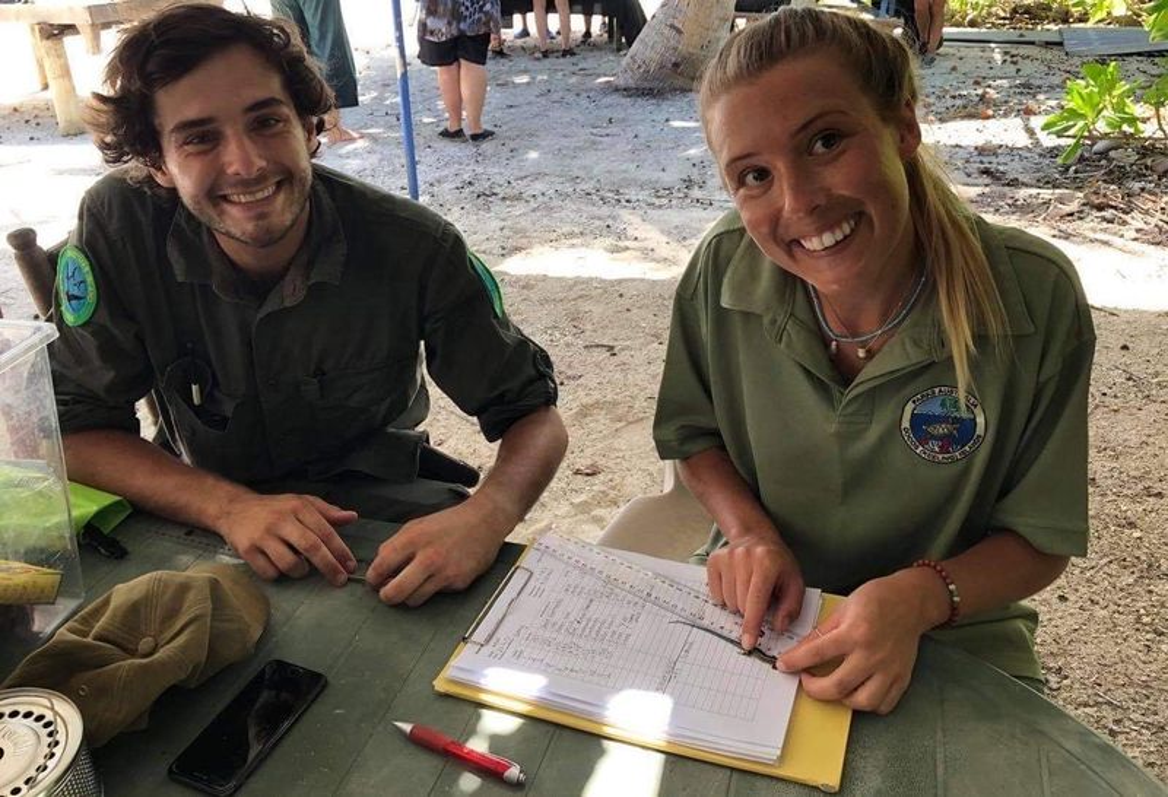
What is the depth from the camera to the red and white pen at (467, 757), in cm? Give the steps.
Edges: (393, 722), (526, 779)
Real size across the line of sight ~ 15.5 cm
Size in the image = sqrt((526 - 393)**2 + (779 - 722)**2) = 145 px
Focal length ~ 990 px
Depth = focal length * real size / size in the image = 990 * 15.5 / 145 = 105.8 cm
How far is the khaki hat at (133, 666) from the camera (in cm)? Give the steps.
Edges: (0, 686), (268, 600)
Real size across the line of sight ~ 32.4 cm
Size in the image = sqrt((268 - 0)**2 + (686 - 600)**2) = 281 px
Depth = focal length * real size / size in the image = 990 * 32.4 / 281 = 114.1 cm
